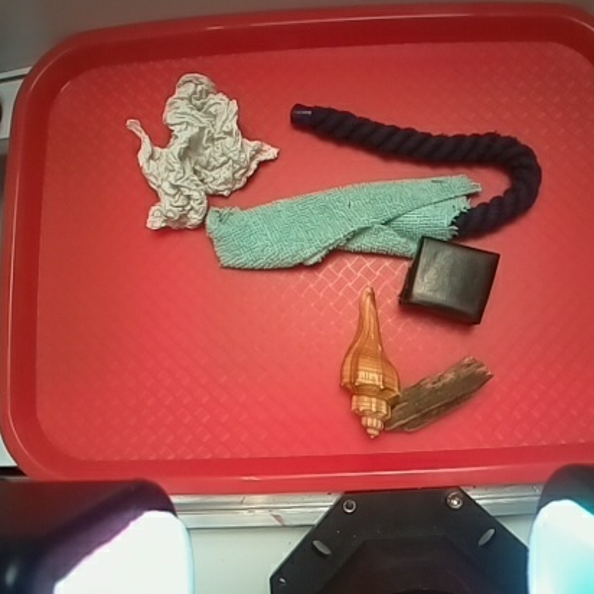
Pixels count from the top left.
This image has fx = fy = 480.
### Hey, can you tell me if the black block at pixel x=450, y=280 is wider than 8cm? Reply YES or NO.
NO

### Going from the shell at pixel x=371, y=365 to the black block at pixel x=450, y=280, what are the camera-frame left/right, up/down and forward/back distances?
right 4.5cm, up 4.8cm, forward 0.2cm

### Considering only the image's vertical axis, to reach the red tray at pixel x=91, y=392, which way does the black block at pixel x=450, y=280 need to move?
down

### To get to the shell at pixel x=371, y=365 in this view, which way must the red tray at pixel x=91, y=392 slide, left or right?
right

